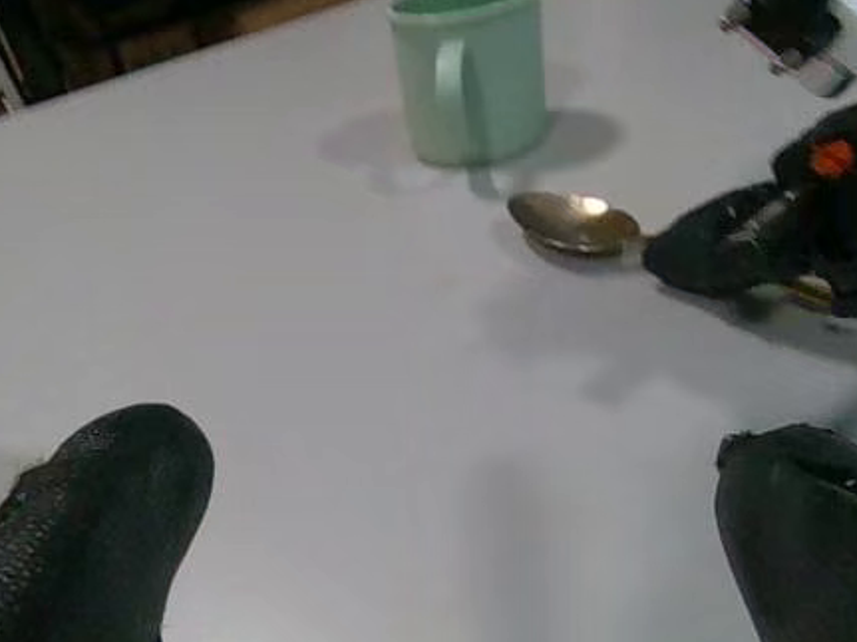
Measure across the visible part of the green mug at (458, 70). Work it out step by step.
Real span ≈ 7.4 cm
Opposite edges: (397, 76), (544, 64)
Apparent span = √((544 − 397)² + (76 − 64)²) = 147 px
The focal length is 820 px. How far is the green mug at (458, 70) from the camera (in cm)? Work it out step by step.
Distance from the camera = focal length × real span / apparent span = 820 × 7.4 / 147 = 41.3 cm
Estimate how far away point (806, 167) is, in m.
0.24
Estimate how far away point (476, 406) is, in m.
0.28
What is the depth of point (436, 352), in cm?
30.5
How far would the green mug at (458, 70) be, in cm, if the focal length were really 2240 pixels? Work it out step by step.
Distance from the camera = focal length × real span / apparent span = 2240 × 7.4 / 147 = 112.8 cm
